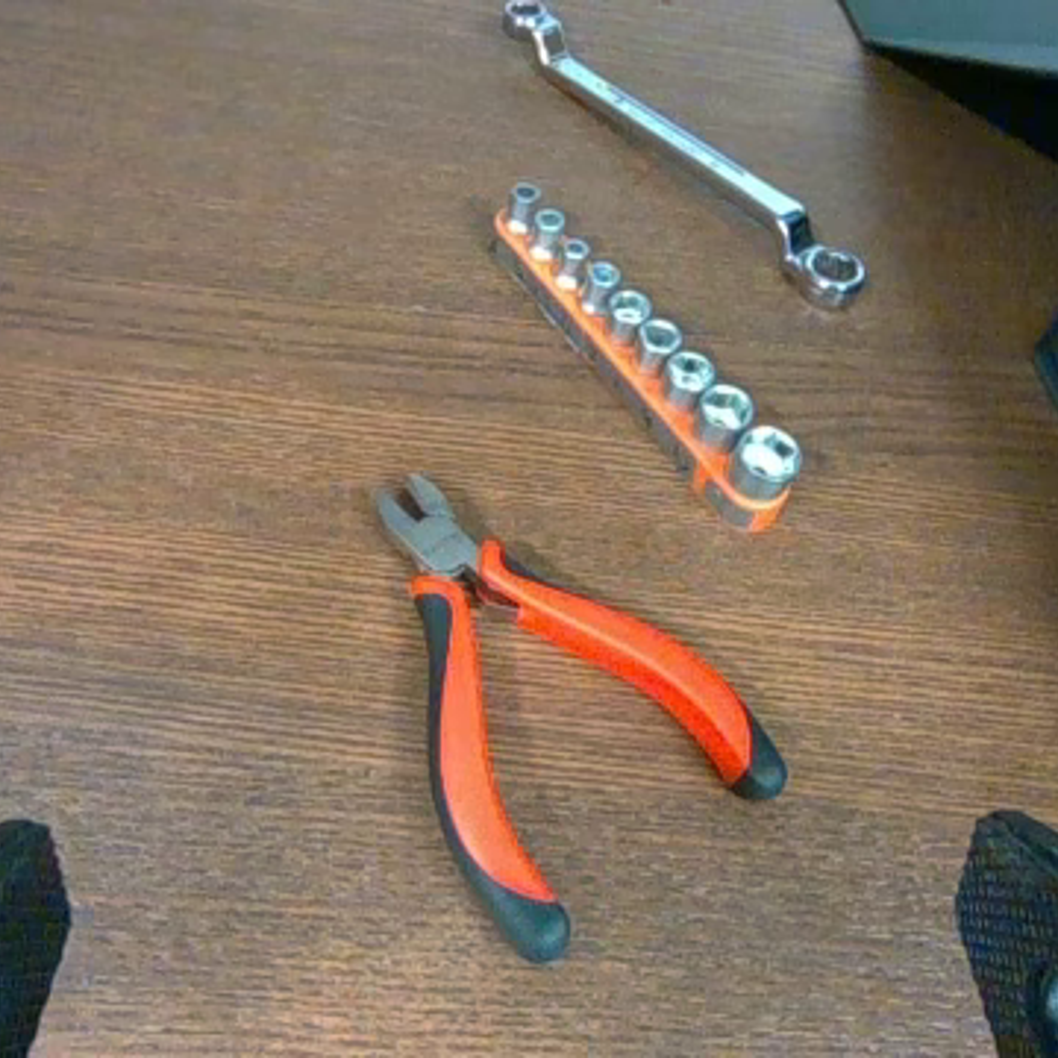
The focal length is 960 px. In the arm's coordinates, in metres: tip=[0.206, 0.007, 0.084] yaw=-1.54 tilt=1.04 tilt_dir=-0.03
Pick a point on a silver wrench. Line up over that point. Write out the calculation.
Silver wrench: at (821, 268)
Going straight down, the gripper lands at: (455, 1001)
Offset right in the picture ~ 0.102 m
Offset up in the picture ~ 0.202 m
Picture right, in the arm's axes = (cos(yaw), sin(yaw)) = (cos(-1.54), sin(-1.54)) = (0.031, -1.000)
Picture up, in the arm's axes = (-sin(yaw), cos(yaw)) = (1.000, 0.031)
Move = offset right * picture right + offset up * picture up = 0.102 * (0.031, -1.000) + 0.202 * (1.000, 0.031) = (0.205, -0.096) m
New position = tip + move = (0.206, 0.007) + (0.205, -0.096) = (0.411, -0.089) m
Length of the move = sqrt(0.205**2 + (-0.096)**2) = 0.226 m
Lined up to begin with (within 0.02 m)? 0.226 >= 0.02, so no
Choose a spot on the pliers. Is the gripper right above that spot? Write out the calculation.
Pliers: at (468, 574)
Going straight down, the gripper lands at: (455, 1001)
Offset right in the picture ~ -0.001 m
Offset up in the picture ~ 0.086 m
Picture right, in the arm's axes = (cos(yaw), sin(yaw)) = (cos(-1.54), sin(-1.54)) = (0.031, -1.000)
Picture up, in the arm's axes = (-sin(yaw), cos(yaw)) = (1.000, 0.031)
Move = offset right * picture right + offset up * picture up = -0.001 * (0.031, -1.000) + 0.086 * (1.000, 0.031) = (0.086, 0.004) m
New position = tip + move = (0.206, 0.007) + (0.086, 0.004) = (0.292, 0.011) m
Length of the move = sqrt(0.086**2 + 0.004**2) = 0.086 m
Lined up (within 0.02 m)? 0.086 >= 0.02, so no
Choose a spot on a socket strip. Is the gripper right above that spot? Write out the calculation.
Socket strip: at (736, 456)
Going straight down, the gripper lands at: (455, 1001)
Offset right in the picture ~ 0.062 m
Offset up in the picture ~ 0.118 m
Picture right, in the arm's axes = (cos(yaw), sin(yaw)) = (cos(-1.54), sin(-1.54)) = (0.031, -1.000)
Picture up, in the arm's axes = (-sin(yaw), cos(yaw)) = (1.000, 0.031)
Move = offset right * picture right + offset up * picture up = 0.062 * (0.031, -1.000) + 0.118 * (1.000, 0.031) = (0.120, -0.058) m
New position = tip + move = (0.206, 0.007) + (0.120, -0.058) = (0.326, -0.051) m
Length of the move = sqrt(0.120**2 + (-0.058)**2) = 0.133 m
Lined up (within 0.02 m)? 0.133 >= 0.02, so no
